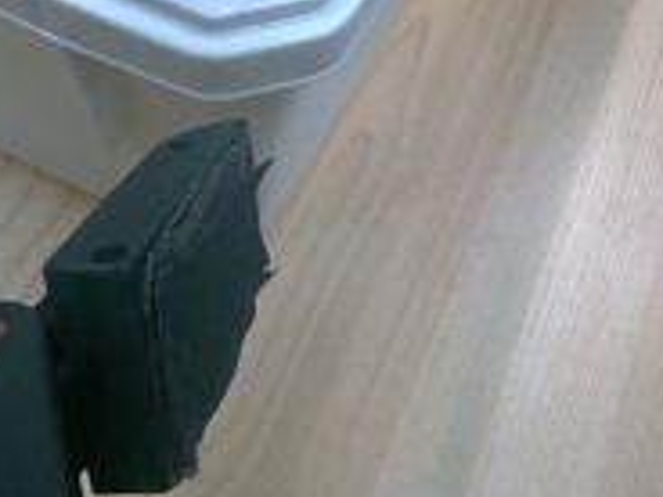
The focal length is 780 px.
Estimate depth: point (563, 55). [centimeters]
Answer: 26.5 cm
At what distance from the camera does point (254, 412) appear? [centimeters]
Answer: 21.8 cm
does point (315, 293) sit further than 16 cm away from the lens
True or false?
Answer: true
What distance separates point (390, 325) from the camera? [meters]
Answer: 0.229 m
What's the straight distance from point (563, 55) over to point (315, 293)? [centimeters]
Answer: 12.3 cm
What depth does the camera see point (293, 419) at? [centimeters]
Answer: 21.9 cm
